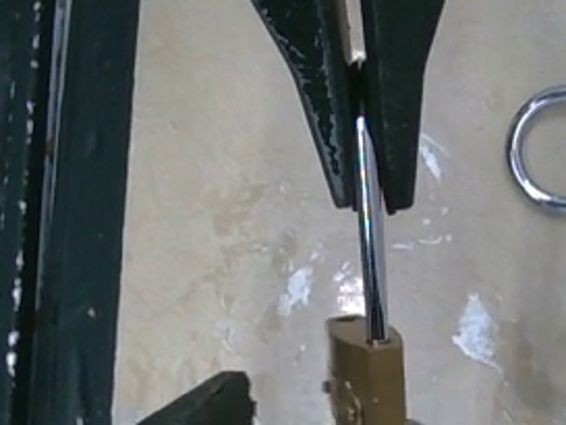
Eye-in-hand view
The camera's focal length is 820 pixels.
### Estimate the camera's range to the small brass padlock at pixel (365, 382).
Roughly 14.2 cm from the viewpoint.

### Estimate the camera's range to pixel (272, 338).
Roughly 30.8 cm from the viewpoint.

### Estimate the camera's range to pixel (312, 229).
Roughly 30.9 cm from the viewpoint.

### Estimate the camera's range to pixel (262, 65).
Roughly 32.5 cm from the viewpoint.

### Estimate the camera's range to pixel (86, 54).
Roughly 35.3 cm from the viewpoint.

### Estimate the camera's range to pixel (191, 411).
Roughly 12.0 cm from the viewpoint.

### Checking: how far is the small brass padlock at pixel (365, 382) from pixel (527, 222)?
16.0 cm

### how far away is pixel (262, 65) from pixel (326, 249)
Just about 7.6 cm.

